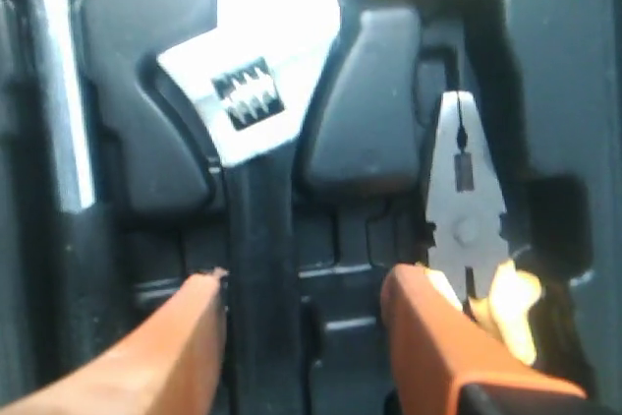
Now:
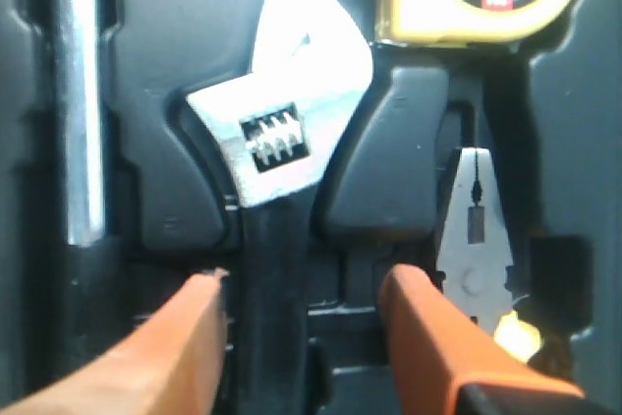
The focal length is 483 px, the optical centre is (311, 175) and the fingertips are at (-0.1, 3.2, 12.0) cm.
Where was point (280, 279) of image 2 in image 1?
[267, 237]
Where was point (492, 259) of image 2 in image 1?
[484, 206]
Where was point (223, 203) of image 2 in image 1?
[206, 165]
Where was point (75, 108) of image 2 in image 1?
[54, 79]
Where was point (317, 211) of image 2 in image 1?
[298, 167]
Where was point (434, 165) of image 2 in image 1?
[412, 111]
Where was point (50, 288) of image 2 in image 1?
[48, 256]
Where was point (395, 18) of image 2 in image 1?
out of view
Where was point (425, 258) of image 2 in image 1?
[416, 211]
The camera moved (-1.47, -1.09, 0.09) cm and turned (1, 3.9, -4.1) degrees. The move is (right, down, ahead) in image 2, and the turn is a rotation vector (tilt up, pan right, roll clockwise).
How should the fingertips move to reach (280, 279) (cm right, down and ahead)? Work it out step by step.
In image 1: (267, 237)
Lens distortion: small
With the camera's turn undone = (267, 237) rotated by (-1, -3.9, 4.1) degrees = (229, 242)
Shift in x = 229 - 280 = -51 px
Pixels from centre = 229 - 311 = -82 px
Depth = (focal length * move right - pixels from centre * move ahead) / shift = (483 * (-1.47) - (-82) * 0.09) / (-51) = (-710.01 - (-7.38)) / (-51) = -702.63 / (-51) = 13.8 cm
Right of the camera = (x - centre x) * depth / focal length = (280 - 311) * 13.8 / 483 = -0.9 cm
Down from the camera = (y - centre y) * depth / focal length = (279 - 175) * 13.8 / 483 = 3.0 cm
Offset = (right, down, depth) - fingertips = (-0.9, 3.0, 13.8) - (-0.1, 3.2, 12.0) = (-0.8, -0.2, 1.8) cm
Between the fingers? no
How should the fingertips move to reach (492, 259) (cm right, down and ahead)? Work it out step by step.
In image 1: (484, 206)
Lens distortion: small
With the camera's turn undone = (484, 206) rotated by (-1, -3.9, 4.1) degrees = (445, 225)
Shift in x = 445 - 492 = -47 px
Pixels from centre = 445 - 311 = 134 px
Depth = (focal length * move right - pixels from centre * move ahead) / shift = (483 * (-1.47) - 134 * 0.09) / (-47) = (-710.01 - 12.06) / (-47) = -722.07 / (-47) = 15.4 cm
Right of the camera = (x - centre x) * depth / focal length = (492 - 311) * 15.4 / 483 = 5.8 cm
Down from the camera = (y - centre y) * depth / focal length = (259 - 175) * 15.4 / 483 = 2.7 cm
Offset = (right, down, depth) - fingertips = (5.8, 2.7, 15.4) - (-0.1, 3.2, 12.0) = (5.9, -0.5, 3.4) cm
Between the fingers? no
